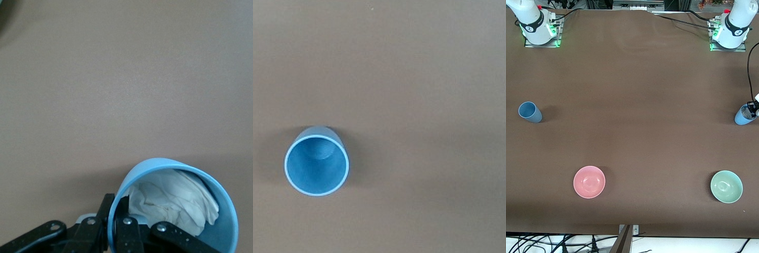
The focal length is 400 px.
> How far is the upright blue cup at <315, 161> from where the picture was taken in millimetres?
569 mm
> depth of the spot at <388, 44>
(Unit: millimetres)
556 mm
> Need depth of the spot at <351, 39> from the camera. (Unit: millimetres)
548 mm
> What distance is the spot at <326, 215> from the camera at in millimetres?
606 mm
